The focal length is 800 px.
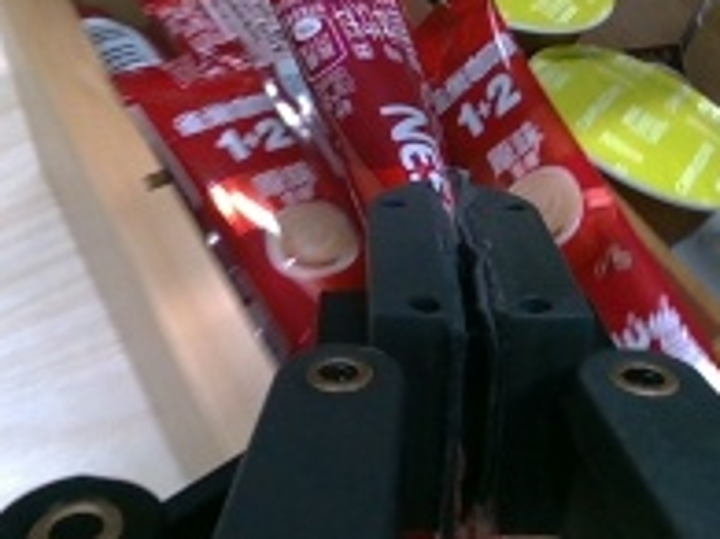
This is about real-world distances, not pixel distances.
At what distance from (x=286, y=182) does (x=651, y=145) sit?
0.236 feet

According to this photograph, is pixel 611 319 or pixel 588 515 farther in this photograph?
pixel 611 319

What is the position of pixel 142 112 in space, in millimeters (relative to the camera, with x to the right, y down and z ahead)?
(-39, -28, 144)

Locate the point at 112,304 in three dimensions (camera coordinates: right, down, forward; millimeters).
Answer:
(-56, 8, 185)

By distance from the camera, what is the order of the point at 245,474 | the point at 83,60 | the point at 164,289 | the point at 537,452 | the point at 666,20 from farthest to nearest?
the point at 666,20
the point at 83,60
the point at 164,289
the point at 537,452
the point at 245,474

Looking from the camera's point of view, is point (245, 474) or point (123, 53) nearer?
point (245, 474)

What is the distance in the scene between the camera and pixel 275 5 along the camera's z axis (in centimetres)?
15.8

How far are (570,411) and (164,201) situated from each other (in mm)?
81

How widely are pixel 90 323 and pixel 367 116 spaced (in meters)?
0.107

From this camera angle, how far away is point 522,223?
0.320 ft

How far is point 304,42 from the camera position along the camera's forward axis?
0.472 feet

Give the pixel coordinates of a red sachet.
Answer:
(559,234)

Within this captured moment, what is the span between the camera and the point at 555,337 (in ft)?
0.260

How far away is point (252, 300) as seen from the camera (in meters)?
0.129

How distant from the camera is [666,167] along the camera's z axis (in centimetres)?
15.0

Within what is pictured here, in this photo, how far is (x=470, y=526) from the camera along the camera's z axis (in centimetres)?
8.7

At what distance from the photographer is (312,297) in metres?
0.126

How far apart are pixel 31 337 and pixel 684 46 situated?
177 millimetres
